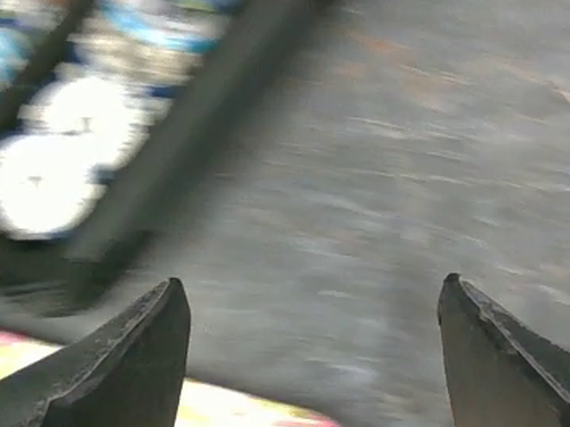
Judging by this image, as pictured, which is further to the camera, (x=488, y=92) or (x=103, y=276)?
(x=488, y=92)

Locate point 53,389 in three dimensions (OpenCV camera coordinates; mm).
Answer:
(-29, 22, 89)

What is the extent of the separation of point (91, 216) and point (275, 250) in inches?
2.95

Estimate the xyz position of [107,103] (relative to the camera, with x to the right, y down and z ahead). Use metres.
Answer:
(-0.063, -0.039, 0.248)

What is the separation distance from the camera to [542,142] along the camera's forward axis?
27.3cm

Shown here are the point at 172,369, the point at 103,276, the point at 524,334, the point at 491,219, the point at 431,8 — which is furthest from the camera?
the point at 431,8

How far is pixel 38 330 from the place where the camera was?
0.278m

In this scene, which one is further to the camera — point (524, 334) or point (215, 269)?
point (215, 269)

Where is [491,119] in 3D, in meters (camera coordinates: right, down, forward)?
(0.085, -0.038, 0.278)

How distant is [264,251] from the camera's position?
0.277 meters

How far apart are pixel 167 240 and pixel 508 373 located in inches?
8.03

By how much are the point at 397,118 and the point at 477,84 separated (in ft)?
0.118

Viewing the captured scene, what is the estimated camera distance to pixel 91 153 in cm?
24.6

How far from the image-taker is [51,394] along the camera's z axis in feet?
0.286

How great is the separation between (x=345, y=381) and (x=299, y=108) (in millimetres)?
112

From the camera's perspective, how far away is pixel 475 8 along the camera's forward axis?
0.288 meters

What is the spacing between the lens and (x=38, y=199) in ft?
0.800

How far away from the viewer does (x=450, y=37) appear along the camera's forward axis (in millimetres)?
286

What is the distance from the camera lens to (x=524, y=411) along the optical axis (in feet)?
0.286

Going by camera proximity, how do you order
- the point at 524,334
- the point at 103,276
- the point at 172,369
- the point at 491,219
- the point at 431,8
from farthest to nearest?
1. the point at 431,8
2. the point at 491,219
3. the point at 103,276
4. the point at 172,369
5. the point at 524,334

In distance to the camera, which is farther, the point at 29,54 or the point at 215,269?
the point at 215,269

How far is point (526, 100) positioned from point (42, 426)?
0.248 m

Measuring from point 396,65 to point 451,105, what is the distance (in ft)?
0.094
